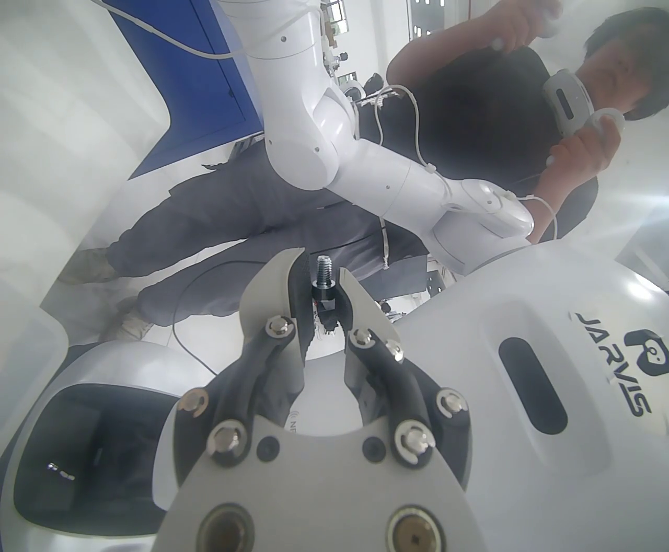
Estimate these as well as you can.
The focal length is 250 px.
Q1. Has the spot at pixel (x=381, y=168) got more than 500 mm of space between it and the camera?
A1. nope

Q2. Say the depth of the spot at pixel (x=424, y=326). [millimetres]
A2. 261 mm

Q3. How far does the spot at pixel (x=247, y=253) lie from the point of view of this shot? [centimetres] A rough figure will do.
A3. 67 cm

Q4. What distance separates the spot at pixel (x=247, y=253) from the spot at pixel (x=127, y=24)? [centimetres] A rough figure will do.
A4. 50 cm

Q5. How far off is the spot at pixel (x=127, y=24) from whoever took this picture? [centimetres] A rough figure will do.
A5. 40 cm

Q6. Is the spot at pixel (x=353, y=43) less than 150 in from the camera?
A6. nope

